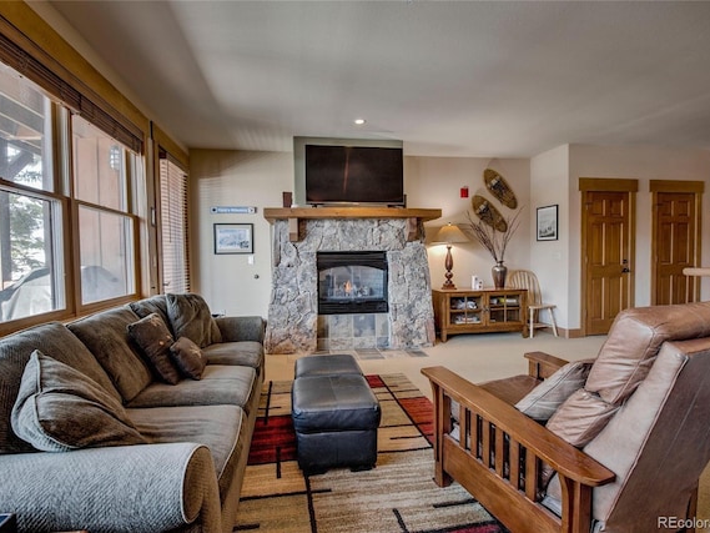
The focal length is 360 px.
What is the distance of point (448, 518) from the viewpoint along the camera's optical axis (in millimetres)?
1586

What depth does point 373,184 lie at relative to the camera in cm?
446

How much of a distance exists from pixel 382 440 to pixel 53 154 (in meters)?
2.64

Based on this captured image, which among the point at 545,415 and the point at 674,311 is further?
the point at 545,415

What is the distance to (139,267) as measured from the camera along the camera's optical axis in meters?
3.23

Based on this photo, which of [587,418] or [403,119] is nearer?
[587,418]

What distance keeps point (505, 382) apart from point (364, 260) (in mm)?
2716

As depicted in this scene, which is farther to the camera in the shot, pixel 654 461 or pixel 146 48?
pixel 146 48

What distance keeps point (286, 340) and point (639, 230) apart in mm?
5022

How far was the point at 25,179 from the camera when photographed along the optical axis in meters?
1.89

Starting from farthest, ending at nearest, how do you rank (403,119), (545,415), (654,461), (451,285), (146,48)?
(451,285), (403,119), (146,48), (545,415), (654,461)

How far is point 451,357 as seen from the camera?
13.4 feet

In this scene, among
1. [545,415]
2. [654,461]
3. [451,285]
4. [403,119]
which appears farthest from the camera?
[451,285]

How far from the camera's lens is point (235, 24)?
2217mm

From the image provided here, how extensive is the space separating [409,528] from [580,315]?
4464mm

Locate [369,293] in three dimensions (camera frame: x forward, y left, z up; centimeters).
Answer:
(466, -18, -35)

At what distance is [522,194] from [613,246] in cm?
138

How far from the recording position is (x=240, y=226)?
16.0 feet

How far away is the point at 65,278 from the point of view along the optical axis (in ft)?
7.17

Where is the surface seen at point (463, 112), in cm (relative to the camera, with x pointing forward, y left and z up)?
(376, -110, 157)

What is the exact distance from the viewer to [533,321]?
518 centimetres

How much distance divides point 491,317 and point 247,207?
143 inches

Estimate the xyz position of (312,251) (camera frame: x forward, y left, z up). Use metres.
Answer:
(4.32, 0.52, 0.18)
